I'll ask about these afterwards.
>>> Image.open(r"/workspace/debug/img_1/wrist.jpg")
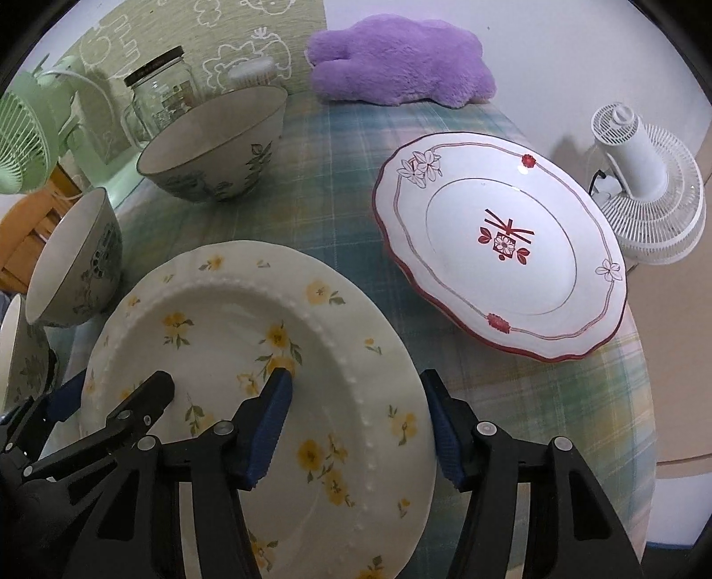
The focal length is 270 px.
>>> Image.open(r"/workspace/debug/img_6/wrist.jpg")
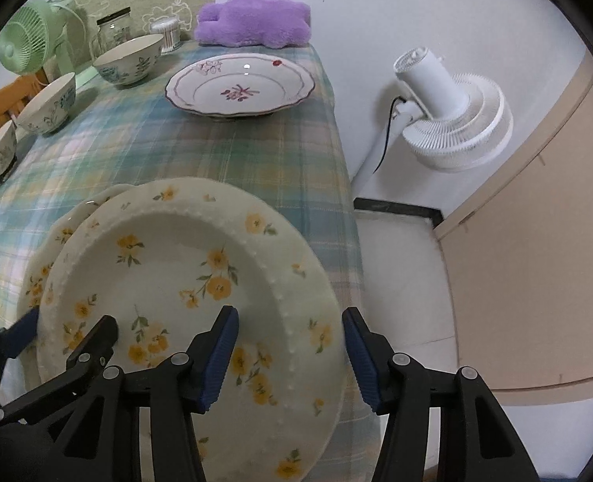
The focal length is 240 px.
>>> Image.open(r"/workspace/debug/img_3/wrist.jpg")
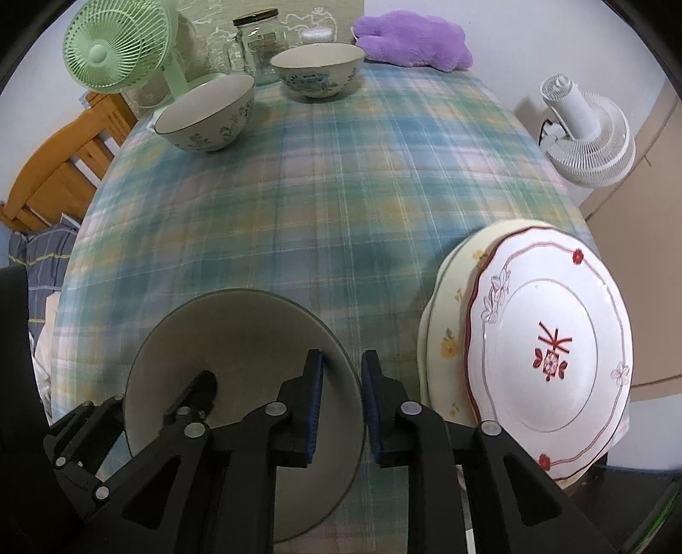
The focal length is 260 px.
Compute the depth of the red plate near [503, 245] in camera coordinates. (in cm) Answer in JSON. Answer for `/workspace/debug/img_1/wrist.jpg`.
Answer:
{"value_cm": 15.6}
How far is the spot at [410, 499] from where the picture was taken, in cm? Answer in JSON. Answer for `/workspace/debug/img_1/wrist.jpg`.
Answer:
{"value_cm": 7.8}
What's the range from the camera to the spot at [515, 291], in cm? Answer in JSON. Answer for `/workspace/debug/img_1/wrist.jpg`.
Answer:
{"value_cm": 14.2}
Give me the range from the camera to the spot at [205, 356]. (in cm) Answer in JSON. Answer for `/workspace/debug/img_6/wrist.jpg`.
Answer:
{"value_cm": 7.6}
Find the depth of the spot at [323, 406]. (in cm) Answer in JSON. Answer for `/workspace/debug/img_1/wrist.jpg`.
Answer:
{"value_cm": 10.8}
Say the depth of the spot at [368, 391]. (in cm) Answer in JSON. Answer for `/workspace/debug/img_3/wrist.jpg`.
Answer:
{"value_cm": 9.5}
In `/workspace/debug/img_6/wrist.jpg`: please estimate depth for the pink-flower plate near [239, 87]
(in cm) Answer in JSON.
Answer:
{"value_cm": 26.4}
